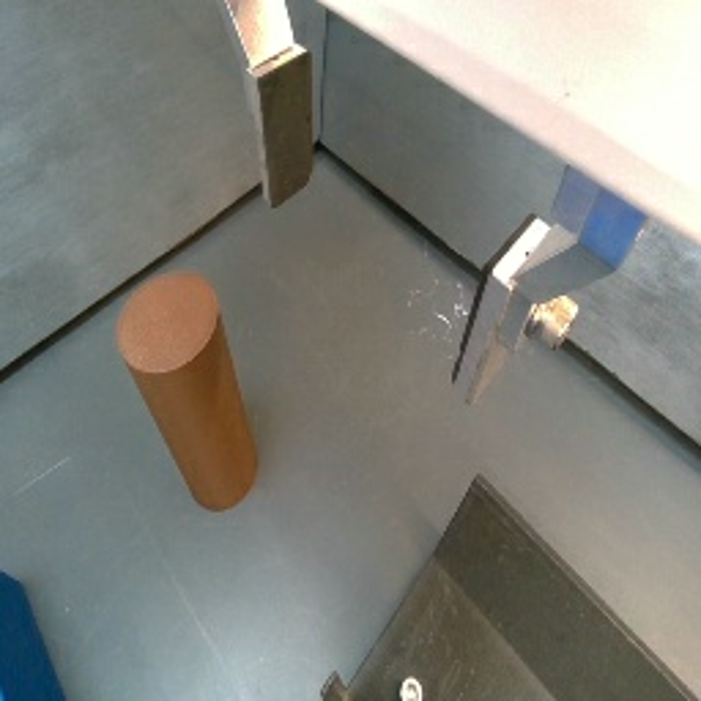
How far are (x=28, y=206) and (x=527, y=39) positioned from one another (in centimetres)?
31.5

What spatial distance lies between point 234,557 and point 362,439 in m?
0.088

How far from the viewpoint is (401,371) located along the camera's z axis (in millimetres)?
283

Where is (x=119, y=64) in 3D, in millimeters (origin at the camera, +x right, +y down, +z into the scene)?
(-158, -154, 302)

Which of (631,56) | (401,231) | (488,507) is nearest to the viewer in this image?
(631,56)

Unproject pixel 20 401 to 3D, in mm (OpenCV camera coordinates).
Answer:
(-206, 23, 272)

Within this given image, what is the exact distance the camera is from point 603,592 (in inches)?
8.65

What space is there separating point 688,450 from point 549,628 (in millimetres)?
143

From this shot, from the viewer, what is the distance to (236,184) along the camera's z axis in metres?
0.354

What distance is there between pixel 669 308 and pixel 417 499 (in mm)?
172

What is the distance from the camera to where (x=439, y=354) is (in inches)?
11.42

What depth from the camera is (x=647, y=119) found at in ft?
0.202

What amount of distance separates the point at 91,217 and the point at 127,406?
107 millimetres

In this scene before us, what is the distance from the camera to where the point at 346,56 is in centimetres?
36.4

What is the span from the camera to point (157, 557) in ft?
0.744

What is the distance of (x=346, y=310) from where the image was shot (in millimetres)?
308

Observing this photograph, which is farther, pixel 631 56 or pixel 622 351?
pixel 622 351

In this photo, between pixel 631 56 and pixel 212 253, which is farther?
pixel 212 253

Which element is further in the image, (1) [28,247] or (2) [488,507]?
(1) [28,247]

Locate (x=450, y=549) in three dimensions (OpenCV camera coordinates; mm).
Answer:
(55, 74, 216)

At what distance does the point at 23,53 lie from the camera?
0.895 ft

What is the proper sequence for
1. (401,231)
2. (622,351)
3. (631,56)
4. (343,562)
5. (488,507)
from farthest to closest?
(401,231), (622,351), (343,562), (488,507), (631,56)

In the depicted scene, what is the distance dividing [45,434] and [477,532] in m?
0.255
